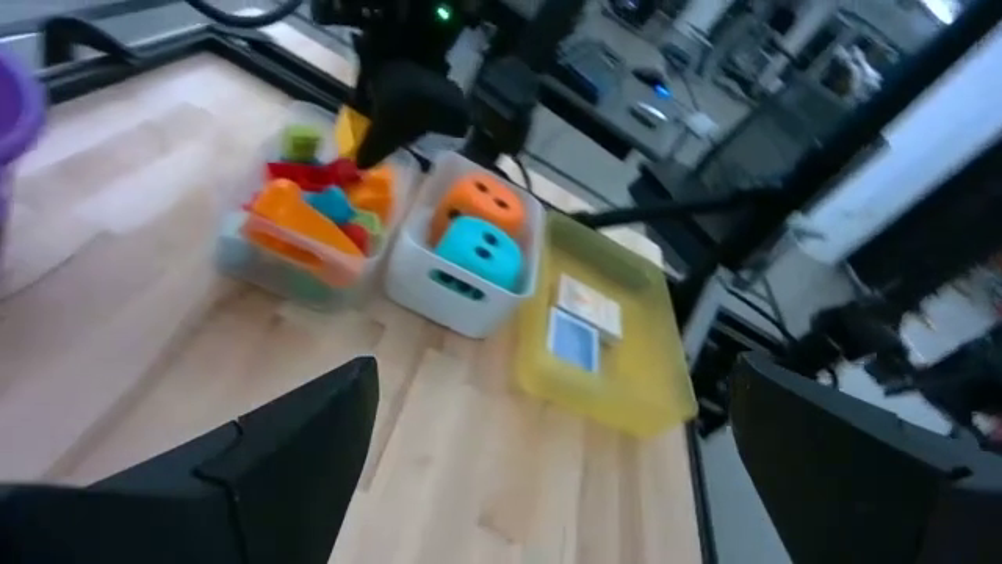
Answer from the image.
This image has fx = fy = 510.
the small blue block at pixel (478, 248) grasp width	8 centimetres.
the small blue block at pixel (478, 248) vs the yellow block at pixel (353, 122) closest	The yellow block.
